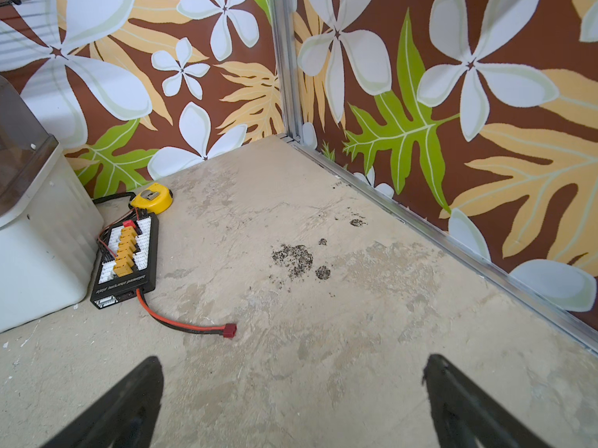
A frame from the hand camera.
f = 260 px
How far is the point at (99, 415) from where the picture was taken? 2.6 inches
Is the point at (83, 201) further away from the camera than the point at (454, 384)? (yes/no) Yes
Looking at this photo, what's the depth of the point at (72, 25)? 14.9 inches
